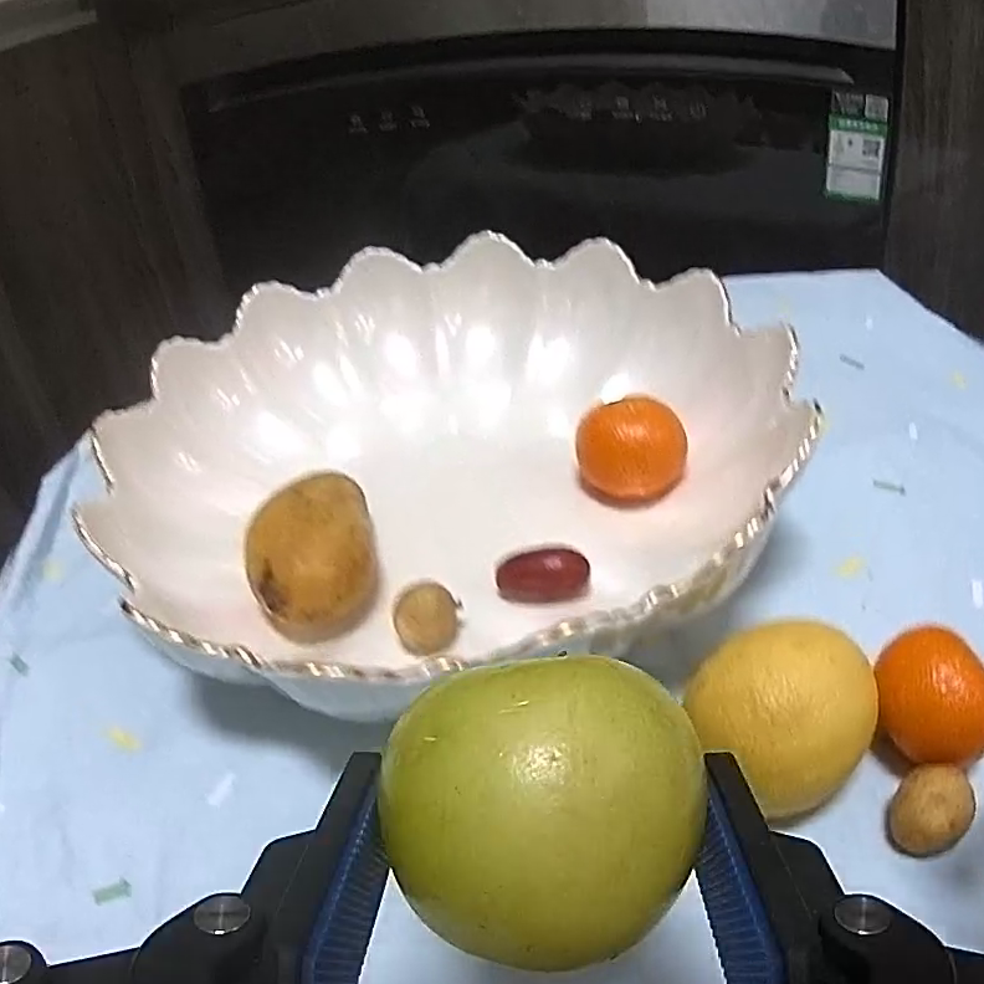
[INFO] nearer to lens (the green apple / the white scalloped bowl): the green apple
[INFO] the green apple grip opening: 4 cm
